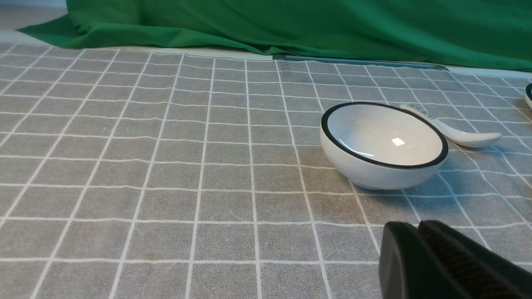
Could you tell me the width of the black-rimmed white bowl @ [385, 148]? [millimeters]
My estimate is 109 millimeters.
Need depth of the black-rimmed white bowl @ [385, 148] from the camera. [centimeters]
Maybe 37 centimeters.
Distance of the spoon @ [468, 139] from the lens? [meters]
Approximately 0.42 meters.
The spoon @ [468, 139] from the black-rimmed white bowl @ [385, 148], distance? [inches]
approx 5 inches
